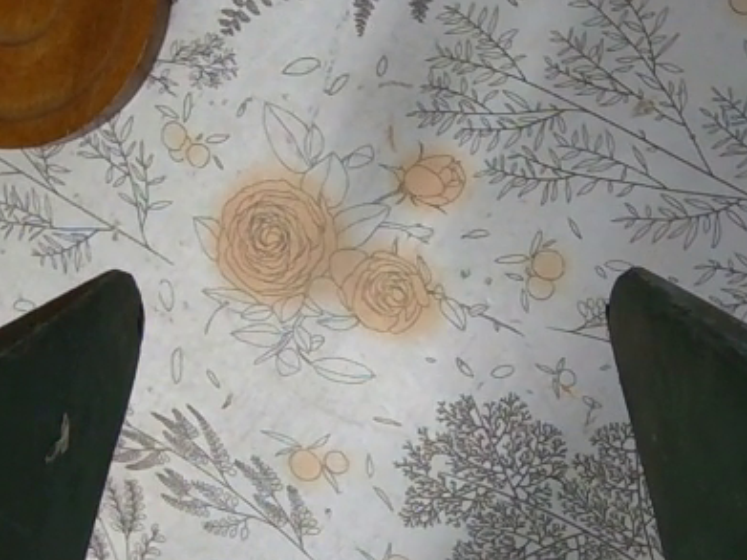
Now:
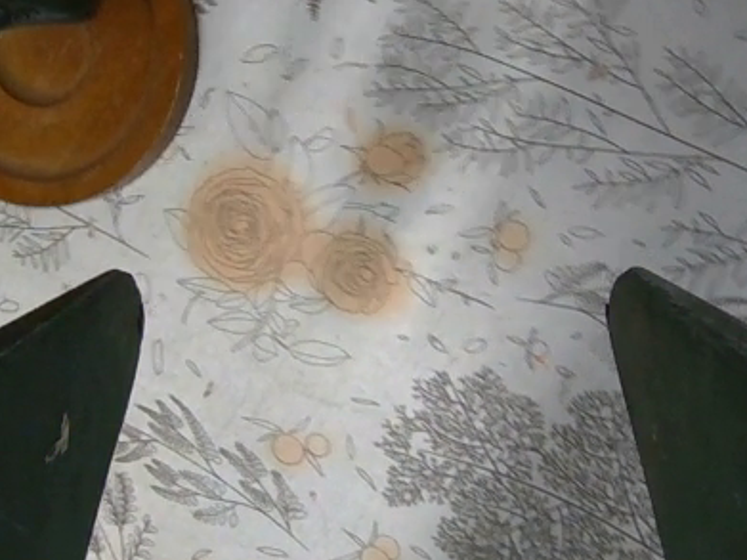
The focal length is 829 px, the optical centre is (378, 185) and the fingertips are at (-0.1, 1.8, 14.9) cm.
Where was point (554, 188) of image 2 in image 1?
[593, 220]
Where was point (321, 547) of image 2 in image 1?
out of view
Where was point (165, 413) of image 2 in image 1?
[180, 422]
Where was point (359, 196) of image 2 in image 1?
[394, 216]
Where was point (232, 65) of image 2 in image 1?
[272, 77]
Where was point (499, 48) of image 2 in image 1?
[547, 78]
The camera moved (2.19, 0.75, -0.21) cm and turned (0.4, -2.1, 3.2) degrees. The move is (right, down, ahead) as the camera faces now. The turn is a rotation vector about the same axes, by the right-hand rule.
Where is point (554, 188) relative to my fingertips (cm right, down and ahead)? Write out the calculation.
Same point in image 1: (593, 220)
Lens distortion: small
Without the rotation = (593, 220) rotated by (-0.4, 2.1, -3.2) degrees = (628, 213)
Parallax in x = 628 - 554 = 74 px
Pixels from centre = 628 - 378 = 250 px
Depth = (focal length · move right - pixels from centre · move ahead) / parallax = (829 · 2.19 - 250 · (-0.21)) / 74 = (1815.51 - (-52.5)) / 74 = 1868.01 / 74 = 25.2 cm
Right of the camera = (x - centre x) · depth / focal length = (554 - 378) · 25.2 / 829 = 5.4 cm
Down from the camera = (y - centre y) · depth / focal length = (188 - 185) · 25.2 / 829 = 0.1 cm
From the fingertips = (right, down, depth) - fingertips = (5.4, 0.1, 25.2) - (-0.1, 1.8, 14.9) = (5.5, -1.7, 10.3) cm
Between the fingers? no
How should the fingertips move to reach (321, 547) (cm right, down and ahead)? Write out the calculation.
Same point in image 1: out of view, so can't triangulate
Estimated depth ≈ 28.4 cm
Right of the camera = (x - centre x) · depth / focal length = (321 - 378) · 28.4 / 829 = -2.0 cm
Down from the camera = (y - centre y) · depth / focal length = (547 - 185) · 28.4 / 829 = 12.4 cm
From the fingertips = (right, down, depth) - fingertips = (-2.0, 12.4, 28.4) - (-0.1, 1.8, 14.9) = (-1.9, 10.6, 13.5) cm
Between the fingers? no
